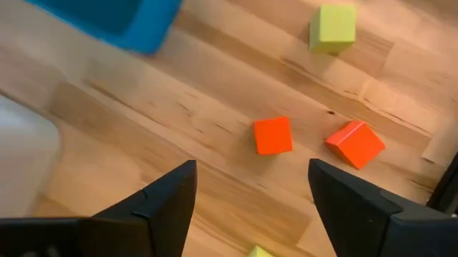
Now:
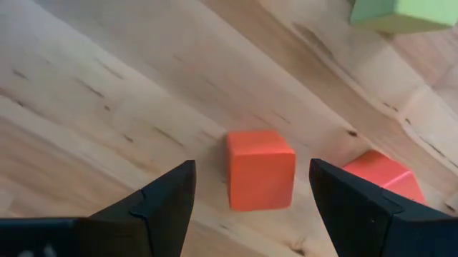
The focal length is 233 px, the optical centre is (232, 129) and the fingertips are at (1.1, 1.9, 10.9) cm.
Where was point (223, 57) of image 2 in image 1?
[246, 79]
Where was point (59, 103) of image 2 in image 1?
[166, 115]
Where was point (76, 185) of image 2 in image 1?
[174, 162]
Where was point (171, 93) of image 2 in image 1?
[222, 103]
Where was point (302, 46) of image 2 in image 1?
[287, 68]
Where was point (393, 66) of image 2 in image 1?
[344, 69]
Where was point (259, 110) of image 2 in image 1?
[270, 106]
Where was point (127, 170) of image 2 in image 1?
[200, 151]
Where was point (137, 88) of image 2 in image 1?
[204, 103]
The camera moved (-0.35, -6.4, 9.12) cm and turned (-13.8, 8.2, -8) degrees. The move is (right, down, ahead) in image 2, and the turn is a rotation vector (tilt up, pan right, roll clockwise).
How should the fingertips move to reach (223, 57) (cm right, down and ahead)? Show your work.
Match in image 1: (246, 79)
Lens distortion: small
With the camera's turn undone = (246, 79) rotated by (13.8, -8.2, 8) degrees = (224, 16)
Parallax in y = 16 - 57 = -41 px
Pixels from centre = 16 - 129 = -113 px
Depth = (focal length * move down - pixels from centre * move ahead) / parallax = (233 * (-6.4) - (-113) * 9.12) / (-41) = (-1491.2 - (-1030.56)) / (-41) = -460.64 / (-41) = 11.2 cm
Right of the camera = (x - centre x) * depth / focal length = (223 - 232) * 11.2 / 233 = -0.4 cm
Down from the camera = (y - centre y) * depth / focal length = (57 - 129) * 11.2 / 233 = -3.5 cm
Offset = (right, down, depth) - fingertips = (-0.4, -3.5, 11.2) - (1.1, 1.9, 10.9) = (-1.5, -5.4, 0.3) cm
Would closing now pinch that exact spot? no
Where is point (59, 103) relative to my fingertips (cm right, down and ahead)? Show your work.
Match in image 1: (166, 115)
Lens distortion: small
With the camera's turn undone = (166, 115) rotated by (13.8, -8.2, 8) degrees = (131, 42)
Parallax in x = 131 - 59 = 72 px
Pixels from centre = 131 - 232 = -101 px
Depth = (focal length * move right - pixels from centre * move ahead) / parallax = (233 * (-0.35) - (-101) * 9.12) / 72 = (-81.55 - (-921.12)) / 72 = 839.57 / 72 = 11.7 cm
Right of the camera = (x - centre x) * depth / focal length = (59 - 232) * 11.7 / 233 = -8.7 cm
Down from the camera = (y - centre y) * depth / focal length = (103 - 129) * 11.7 / 233 = -1.3 cm
Offset = (right, down, depth) - fingertips = (-8.7, -1.3, 11.7) - (1.1, 1.9, 10.9) = (-9.8, -3.2, 0.8) cm
Would closing now pinch that exact spot? no
